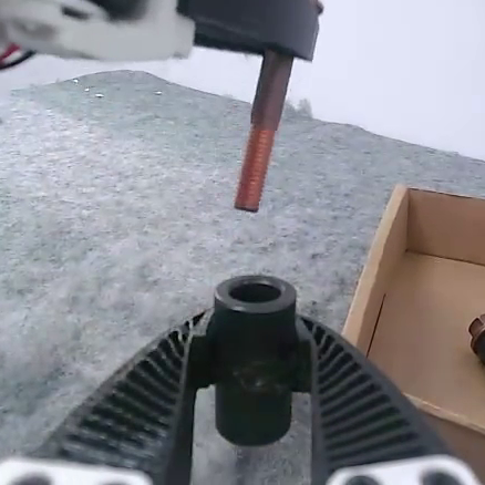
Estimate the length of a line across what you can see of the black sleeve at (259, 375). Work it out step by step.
True size ~ 3.8 cm
Edges: (253, 274), (264, 444)
Size in the image = sqrt((264 - 253)**2 + (444 - 274)**2) = 170 px
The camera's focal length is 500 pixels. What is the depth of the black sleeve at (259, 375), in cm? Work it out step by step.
Distance from the camera = focal length * true size / size in the image = 500 * 3.8 / 170 = 11.2 cm
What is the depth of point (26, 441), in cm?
17.5
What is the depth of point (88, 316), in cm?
23.6
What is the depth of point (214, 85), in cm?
63.5
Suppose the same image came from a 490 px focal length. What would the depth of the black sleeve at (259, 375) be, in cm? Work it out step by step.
Distance from the camera = focal length * true size / size in the image = 490 * 3.8 / 170 = 11.0 cm
